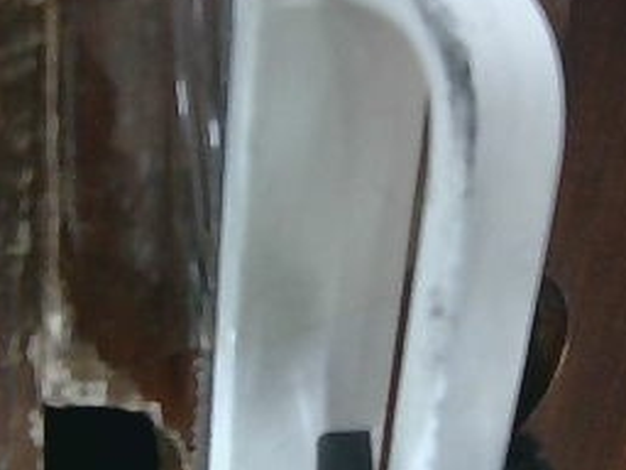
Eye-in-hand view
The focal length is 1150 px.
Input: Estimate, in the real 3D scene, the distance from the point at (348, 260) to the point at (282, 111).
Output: approx. 2.4 cm
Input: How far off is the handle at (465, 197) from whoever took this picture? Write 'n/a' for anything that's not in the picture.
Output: approx. 11.5 cm
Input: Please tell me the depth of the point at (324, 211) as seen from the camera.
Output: approx. 14.2 cm
